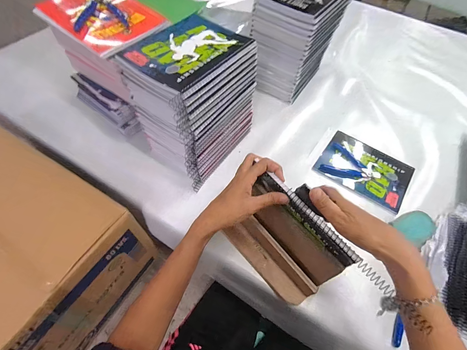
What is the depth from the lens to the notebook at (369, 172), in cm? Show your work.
Edges: (324, 148), (405, 192)
True size across the view ≈ 22.2 cm
Apparent size = √((405 - 324)² + (192 - 148)²) = 92 px
Focal length ≈ 250 px
Distance from the camera = focal length · true size / apparent size = 250 · 22.2 / 92 = 60.3 cm
